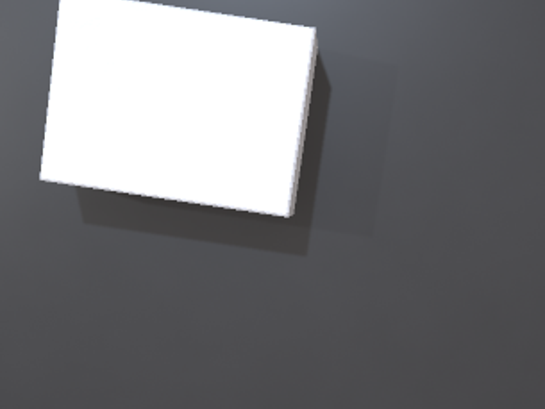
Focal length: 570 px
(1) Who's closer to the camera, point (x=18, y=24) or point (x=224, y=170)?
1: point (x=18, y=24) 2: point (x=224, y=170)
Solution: 2
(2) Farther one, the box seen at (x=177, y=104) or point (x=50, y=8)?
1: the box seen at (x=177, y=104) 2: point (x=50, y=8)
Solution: 2
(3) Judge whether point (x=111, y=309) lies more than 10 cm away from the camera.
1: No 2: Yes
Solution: 2
